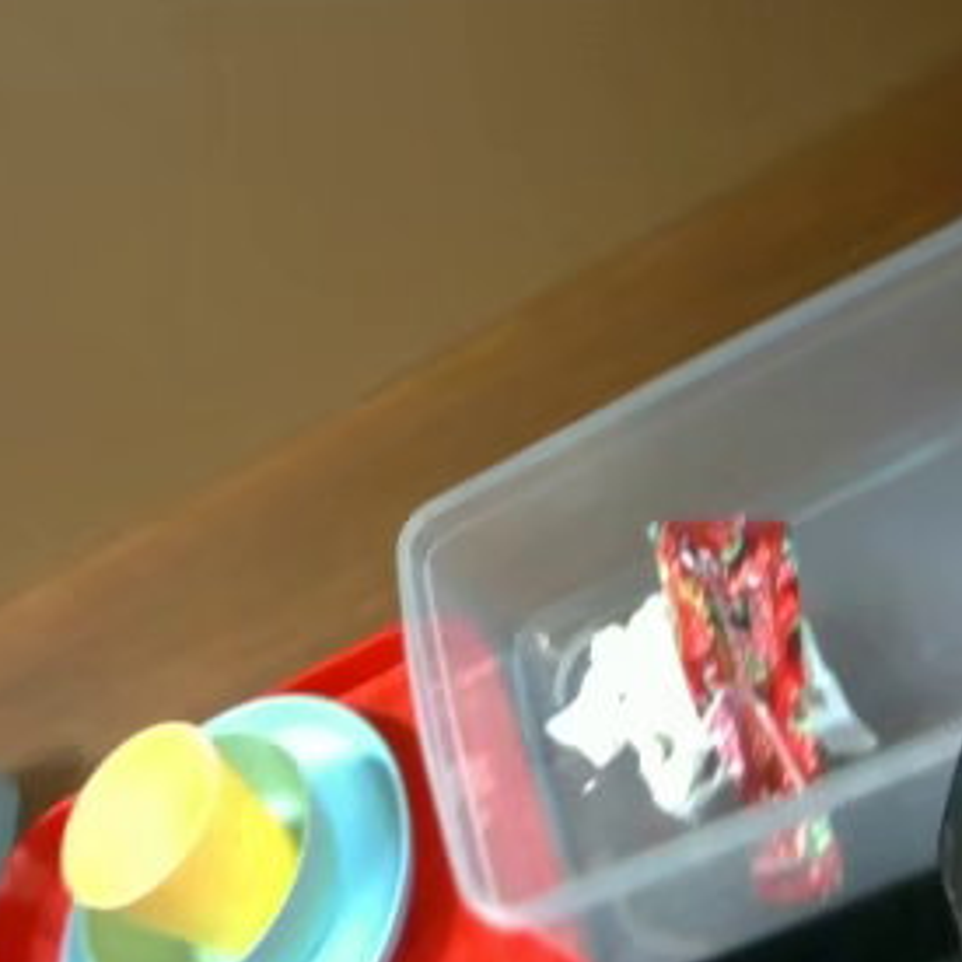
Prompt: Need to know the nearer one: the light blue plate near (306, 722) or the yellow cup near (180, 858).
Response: Closer: the yellow cup

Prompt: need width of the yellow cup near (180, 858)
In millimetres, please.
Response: The yellow cup near (180, 858): about 92 millimetres.

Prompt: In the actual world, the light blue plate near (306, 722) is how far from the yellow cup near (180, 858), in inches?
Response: Estimated: 4.9 inches.

